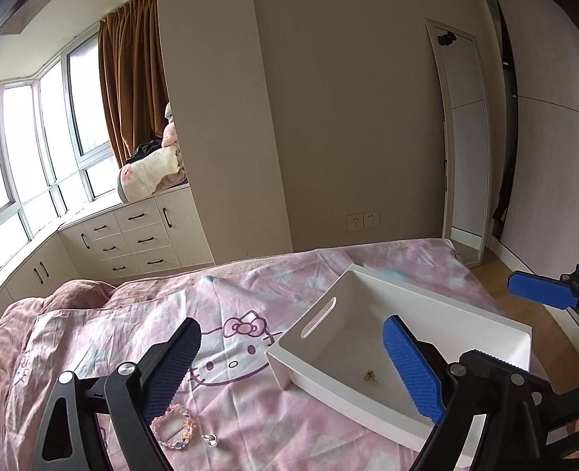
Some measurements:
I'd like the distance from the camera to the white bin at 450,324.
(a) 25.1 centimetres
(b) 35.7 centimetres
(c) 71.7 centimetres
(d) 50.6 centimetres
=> (a) 25.1 centimetres
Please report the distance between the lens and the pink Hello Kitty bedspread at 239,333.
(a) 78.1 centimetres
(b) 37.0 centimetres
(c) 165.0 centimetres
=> (b) 37.0 centimetres
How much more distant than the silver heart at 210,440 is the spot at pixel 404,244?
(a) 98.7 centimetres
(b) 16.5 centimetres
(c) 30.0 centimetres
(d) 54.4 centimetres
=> (c) 30.0 centimetres
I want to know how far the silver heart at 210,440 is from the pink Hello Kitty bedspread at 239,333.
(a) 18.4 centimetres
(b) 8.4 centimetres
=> (a) 18.4 centimetres
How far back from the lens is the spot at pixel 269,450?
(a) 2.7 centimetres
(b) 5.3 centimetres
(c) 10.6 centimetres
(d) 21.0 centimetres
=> (d) 21.0 centimetres
